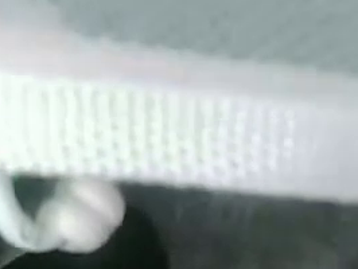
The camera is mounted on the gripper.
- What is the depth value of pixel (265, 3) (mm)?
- 94 mm from the camera.
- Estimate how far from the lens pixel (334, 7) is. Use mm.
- It's about 95 mm away.
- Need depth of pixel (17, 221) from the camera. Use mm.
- Close to 86 mm.
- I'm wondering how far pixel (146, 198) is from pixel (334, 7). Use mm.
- Close to 43 mm.
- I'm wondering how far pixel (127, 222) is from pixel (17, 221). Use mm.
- It's about 21 mm.
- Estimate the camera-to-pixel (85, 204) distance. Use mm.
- The depth is 90 mm.
